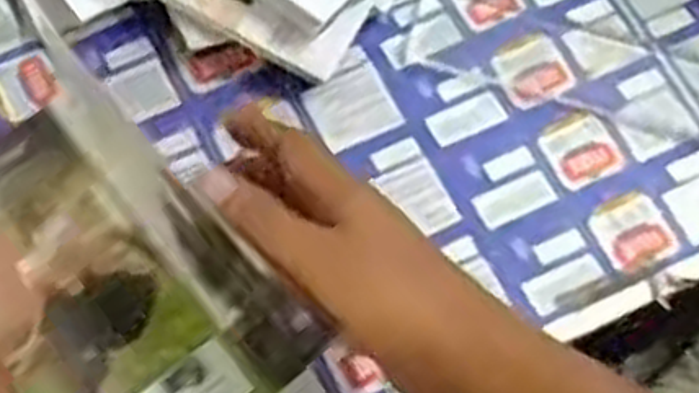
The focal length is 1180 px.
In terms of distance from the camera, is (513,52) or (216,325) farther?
(513,52)

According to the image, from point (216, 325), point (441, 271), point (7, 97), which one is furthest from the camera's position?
point (7, 97)

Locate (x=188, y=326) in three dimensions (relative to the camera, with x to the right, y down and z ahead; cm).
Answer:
(-7.4, 6.0, 54.0)

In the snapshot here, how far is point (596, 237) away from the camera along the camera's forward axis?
60.8 centimetres

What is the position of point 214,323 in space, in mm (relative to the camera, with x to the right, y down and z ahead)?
(-62, 59, 541)

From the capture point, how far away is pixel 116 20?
0.610 metres

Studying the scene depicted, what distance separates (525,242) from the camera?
1.979ft

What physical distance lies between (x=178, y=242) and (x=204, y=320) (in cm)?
3.8

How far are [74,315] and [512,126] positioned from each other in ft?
0.810

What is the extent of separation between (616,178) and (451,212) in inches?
3.42

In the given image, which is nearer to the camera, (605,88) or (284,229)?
(284,229)

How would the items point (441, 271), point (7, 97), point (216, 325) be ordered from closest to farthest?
point (441, 271) < point (216, 325) < point (7, 97)

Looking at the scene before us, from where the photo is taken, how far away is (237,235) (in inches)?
18.28

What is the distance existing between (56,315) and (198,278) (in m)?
0.067

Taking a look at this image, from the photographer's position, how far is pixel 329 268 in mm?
462

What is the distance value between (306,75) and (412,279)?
0.179 meters

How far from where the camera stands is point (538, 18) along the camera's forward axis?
0.644 metres

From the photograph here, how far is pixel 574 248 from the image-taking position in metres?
0.603

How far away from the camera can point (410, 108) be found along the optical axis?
62.4 centimetres

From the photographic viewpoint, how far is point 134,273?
0.539 metres

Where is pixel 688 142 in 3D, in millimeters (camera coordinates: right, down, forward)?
(171, -28, 629)

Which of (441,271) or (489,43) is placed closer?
(441,271)

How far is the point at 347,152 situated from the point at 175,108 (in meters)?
0.093
